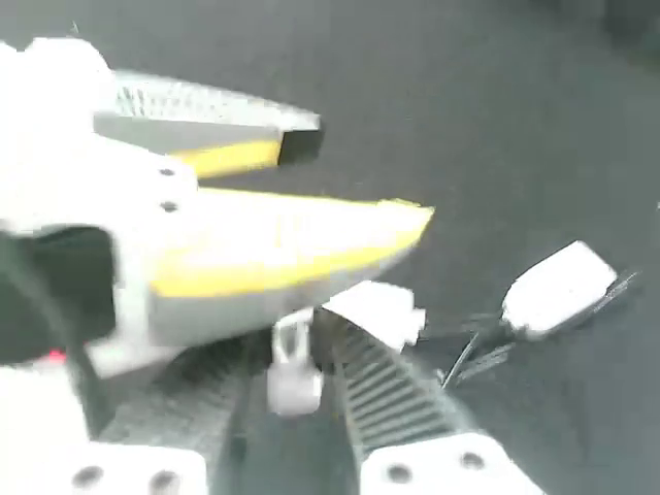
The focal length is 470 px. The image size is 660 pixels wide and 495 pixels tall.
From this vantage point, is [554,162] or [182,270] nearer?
[182,270]

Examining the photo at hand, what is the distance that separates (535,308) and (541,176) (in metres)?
0.096

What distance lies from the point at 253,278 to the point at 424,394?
0.135 feet

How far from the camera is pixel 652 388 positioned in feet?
0.806

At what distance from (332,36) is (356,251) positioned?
34.0 cm

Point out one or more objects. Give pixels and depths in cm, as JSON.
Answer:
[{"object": "small white plug", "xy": [292, 380], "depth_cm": 11.6}]

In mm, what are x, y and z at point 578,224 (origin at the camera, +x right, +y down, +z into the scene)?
(159, -10, 294)

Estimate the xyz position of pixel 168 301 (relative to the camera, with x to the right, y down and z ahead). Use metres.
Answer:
(-0.025, 0.010, 0.076)

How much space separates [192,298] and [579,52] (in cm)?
39.8

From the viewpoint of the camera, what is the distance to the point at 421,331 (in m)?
0.264

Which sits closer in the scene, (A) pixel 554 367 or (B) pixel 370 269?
(B) pixel 370 269

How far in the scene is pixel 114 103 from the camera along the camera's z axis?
0.115m

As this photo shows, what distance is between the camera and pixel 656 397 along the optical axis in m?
0.244

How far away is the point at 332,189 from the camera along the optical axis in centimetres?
31.2

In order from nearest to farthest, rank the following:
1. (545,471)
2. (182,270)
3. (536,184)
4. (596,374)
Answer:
1. (182,270)
2. (545,471)
3. (596,374)
4. (536,184)

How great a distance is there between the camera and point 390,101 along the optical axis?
34.9 centimetres

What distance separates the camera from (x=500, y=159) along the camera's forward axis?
0.320 metres

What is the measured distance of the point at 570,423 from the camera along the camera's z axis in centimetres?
23.9
